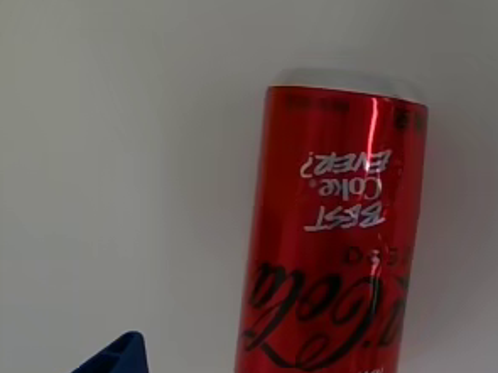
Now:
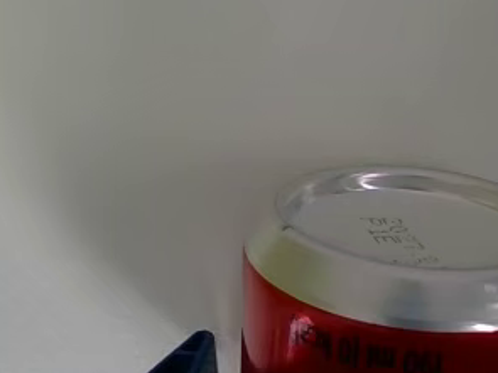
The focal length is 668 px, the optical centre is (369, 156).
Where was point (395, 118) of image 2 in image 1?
[348, 69]
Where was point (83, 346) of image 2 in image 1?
[160, 212]
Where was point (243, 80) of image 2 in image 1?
[271, 50]
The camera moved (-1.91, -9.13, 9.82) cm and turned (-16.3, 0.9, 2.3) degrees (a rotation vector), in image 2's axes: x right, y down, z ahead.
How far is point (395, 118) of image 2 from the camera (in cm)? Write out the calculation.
In image 1: (348, 69)
Lens distortion: small
Without the rotation = (348, 69) rotated by (16.3, -0.9, -2.3) degrees = (327, -136)
Parallax in y = -136 - 118 = -254 px
Pixels from centre = -136 - 156 = -292 px
Depth = (focal length · move down - pixels from centre · move ahead) / parallax = (668 · (-9.13) - (-292) · 9.82) / (-254) = (-6098.84 - (-2867.44)) / (-254) = -3231.4 / (-254) = 12.7 cm
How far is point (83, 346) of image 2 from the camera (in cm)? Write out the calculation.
In image 1: (160, 212)
Lens distortion: small
Without the rotation = (160, 212) rotated by (16.3, -0.9, -2.3) degrees = (144, 29)
Parallax in y = 29 - 346 = -317 px
Pixels from centre = 29 - 156 = -127 px
Depth = (focal length · move down - pixels from centre · move ahead) / parallax = (668 · (-9.13) - (-127) · 9.82) / (-317) = (-6098.84 - (-1247.14)) / (-317) = -4851.7 / (-317) = 15.3 cm
